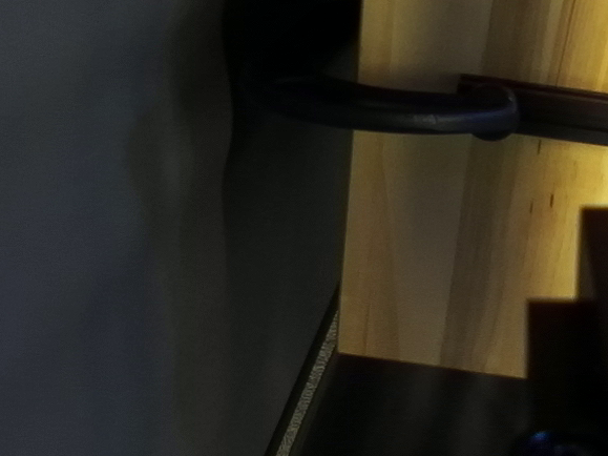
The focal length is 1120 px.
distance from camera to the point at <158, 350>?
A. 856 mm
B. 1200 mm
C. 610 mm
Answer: C. 610 mm
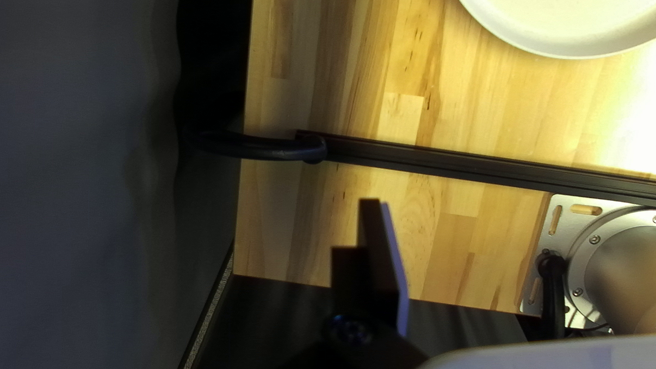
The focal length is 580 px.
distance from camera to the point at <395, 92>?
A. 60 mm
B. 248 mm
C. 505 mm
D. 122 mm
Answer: C. 505 mm
